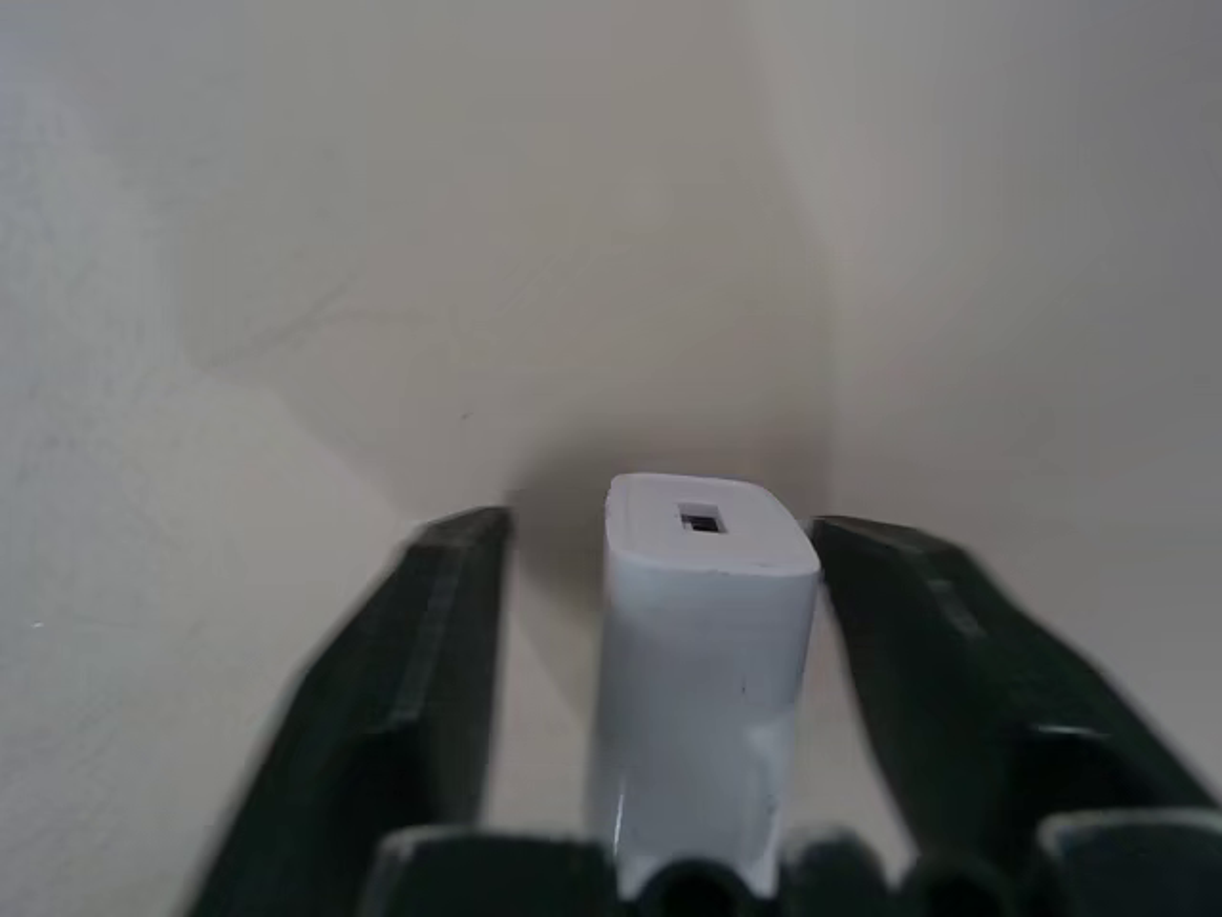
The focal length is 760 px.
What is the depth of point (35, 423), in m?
0.10
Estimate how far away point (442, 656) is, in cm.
6.8
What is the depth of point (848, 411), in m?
0.11
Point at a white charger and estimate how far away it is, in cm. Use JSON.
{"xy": [711, 572], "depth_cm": 8.0}
